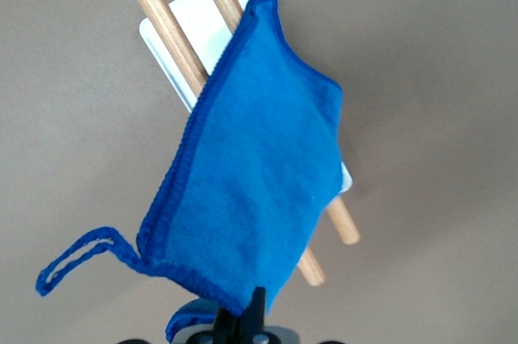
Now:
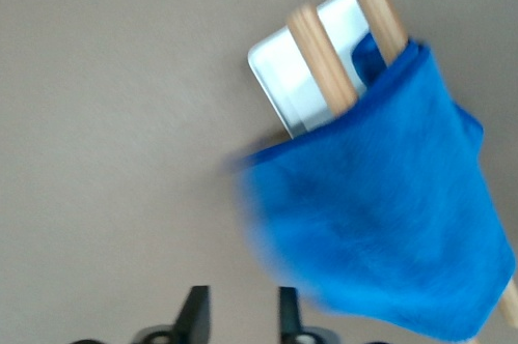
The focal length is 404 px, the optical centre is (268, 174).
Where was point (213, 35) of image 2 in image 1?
[109, 8]
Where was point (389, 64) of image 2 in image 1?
[233, 33]
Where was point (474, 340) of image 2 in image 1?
[306, 249]
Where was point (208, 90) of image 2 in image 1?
[107, 57]
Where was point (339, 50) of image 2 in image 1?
[218, 23]
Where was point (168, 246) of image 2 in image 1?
[80, 194]
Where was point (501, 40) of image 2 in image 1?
[353, 18]
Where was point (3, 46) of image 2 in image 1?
out of view
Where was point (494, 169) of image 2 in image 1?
[354, 125]
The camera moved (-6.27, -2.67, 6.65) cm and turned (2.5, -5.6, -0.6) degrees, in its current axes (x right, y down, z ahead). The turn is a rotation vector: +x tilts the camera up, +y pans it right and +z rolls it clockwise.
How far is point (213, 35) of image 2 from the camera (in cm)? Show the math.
In image 1: (109, 8)
Lens distortion: small
Without the rotation = (109, 8) rotated by (-2.5, 5.6, 0.6) degrees = (157, 32)
Disparity in x = 157 - 213 = -56 px
Pixels from centre = 157 - 268 = -111 px
Depth = (focal length * move right - pixels from centre * move ahead) / disparity = (404 * (-6.27) - (-111) * 6.65) / (-56) = (-2533.08 - (-738.15)) / (-56) = -1794.93 / (-56) = 32.1 cm
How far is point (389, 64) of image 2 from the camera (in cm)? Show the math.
In image 1: (233, 33)
Lens distortion: small
Without the rotation = (233, 33) rotated by (-2.5, 5.6, 0.6) degrees = (274, 53)
Disparity in x = 274 - 389 = -115 px
Pixels from centre = 274 - 268 = 6 px
Depth = (focal length * move right - pixels from centre * move ahead) / disparity = (404 * (-6.27) - 6 * 6.65) / (-115) = (-2533.08 - 39.9) / (-115) = -2572.98 / (-115) = 22.4 cm
